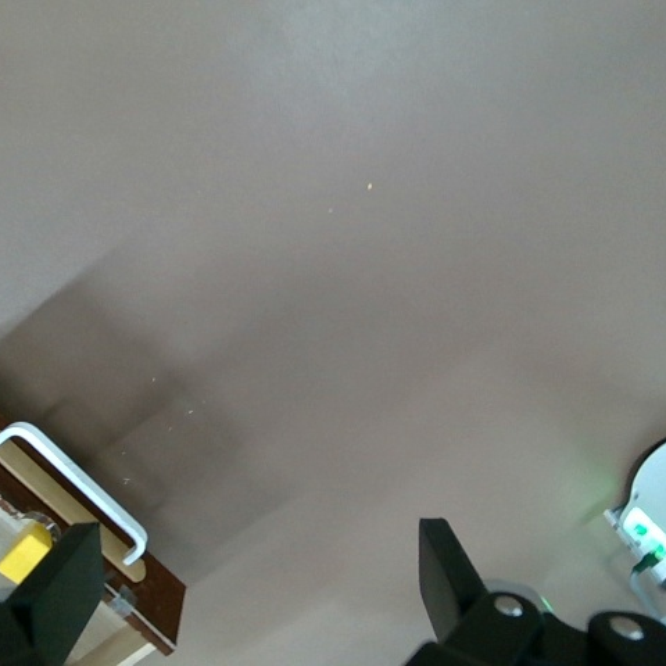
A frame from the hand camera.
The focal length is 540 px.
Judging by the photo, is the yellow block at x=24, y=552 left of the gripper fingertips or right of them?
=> left
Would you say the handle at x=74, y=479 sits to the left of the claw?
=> yes
